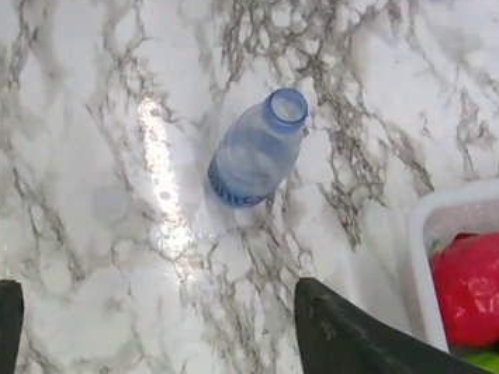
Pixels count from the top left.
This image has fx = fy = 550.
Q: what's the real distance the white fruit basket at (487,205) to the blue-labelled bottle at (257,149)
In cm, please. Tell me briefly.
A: About 20.6 cm.
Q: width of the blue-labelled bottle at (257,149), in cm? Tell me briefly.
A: Maybe 5.8 cm.
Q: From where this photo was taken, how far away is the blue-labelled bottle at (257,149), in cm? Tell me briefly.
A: Approximately 41.6 cm.
